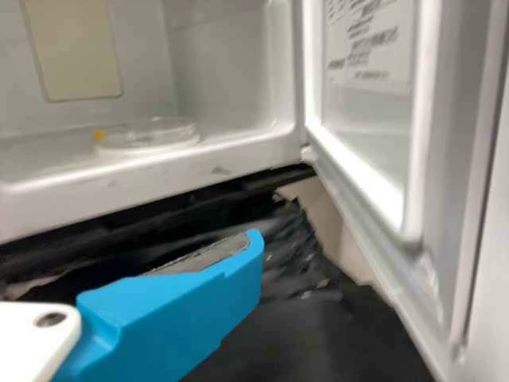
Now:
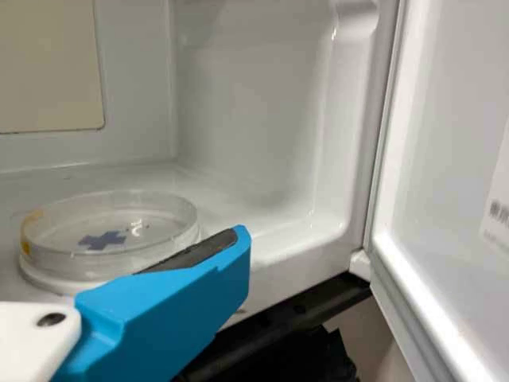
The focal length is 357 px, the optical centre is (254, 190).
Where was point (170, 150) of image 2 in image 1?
[172, 110]
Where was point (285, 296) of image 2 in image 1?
[256, 169]
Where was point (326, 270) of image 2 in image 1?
[284, 156]
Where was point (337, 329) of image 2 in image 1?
[296, 198]
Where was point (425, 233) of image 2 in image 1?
[324, 104]
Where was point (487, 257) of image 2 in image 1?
[334, 91]
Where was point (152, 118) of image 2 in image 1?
[156, 86]
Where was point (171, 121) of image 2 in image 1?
[171, 87]
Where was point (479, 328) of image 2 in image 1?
[337, 129]
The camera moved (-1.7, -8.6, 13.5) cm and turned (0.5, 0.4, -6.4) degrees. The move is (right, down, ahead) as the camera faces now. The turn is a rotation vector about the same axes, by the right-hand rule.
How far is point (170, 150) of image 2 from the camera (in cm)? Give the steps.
In image 1: (172, 110)
Lens distortion: small
With the camera's turn undone = (172, 110) rotated by (-0.5, -0.4, 6.4) degrees = (179, 104)
Shift in y = 104 - 150 = -46 px
Pixels from centre = 104 - 190 = -86 px
Depth = (focal length * move down - pixels from centre * move ahead) / shift = (357 * (-8.6) - (-86) * 13.5) / (-46) = (-3070.2 - (-1161)) / (-46) = -1909.2 / (-46) = 41.5 cm
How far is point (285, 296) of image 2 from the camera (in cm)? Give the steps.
In image 1: (256, 169)
Lens distortion: small
With the camera's turn undone = (256, 169) rotated by (-0.5, -0.4, 6.4) degrees = (256, 172)
Shift in y = 172 - 296 = -124 px
Pixels from centre = 172 - 190 = -18 px
Depth = (focal length * move down - pixels from centre * move ahead) / shift = (357 * (-8.6) - (-18) * 13.5) / (-124) = (-3070.2 - (-243)) / (-124) = -2827.2 / (-124) = 22.8 cm
